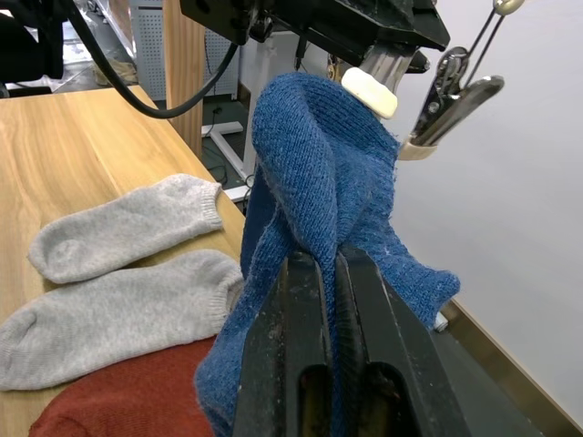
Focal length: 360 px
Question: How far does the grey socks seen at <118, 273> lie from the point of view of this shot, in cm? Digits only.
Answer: 30.8

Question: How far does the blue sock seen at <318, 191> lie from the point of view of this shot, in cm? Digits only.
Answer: 9.6

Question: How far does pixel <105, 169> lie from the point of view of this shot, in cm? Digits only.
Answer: 41.1

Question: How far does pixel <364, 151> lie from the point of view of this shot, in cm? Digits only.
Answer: 13.8

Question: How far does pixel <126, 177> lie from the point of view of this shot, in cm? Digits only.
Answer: 40.7

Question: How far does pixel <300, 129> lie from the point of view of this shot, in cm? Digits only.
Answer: 10.2

